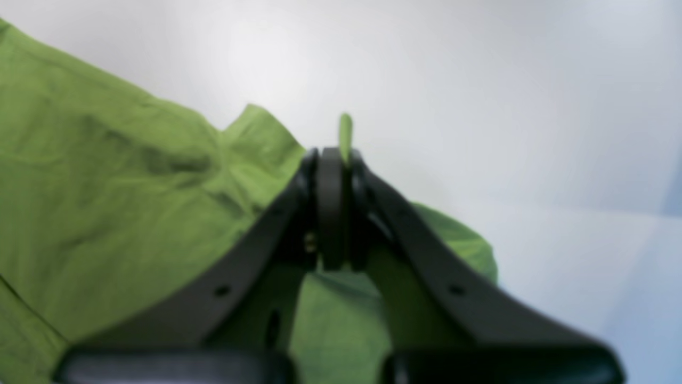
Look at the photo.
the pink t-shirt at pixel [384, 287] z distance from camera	Not in view
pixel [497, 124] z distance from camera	17.6cm
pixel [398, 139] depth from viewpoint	18.1cm
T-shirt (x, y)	[106, 186]
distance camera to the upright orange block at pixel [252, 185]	Upright orange block not visible
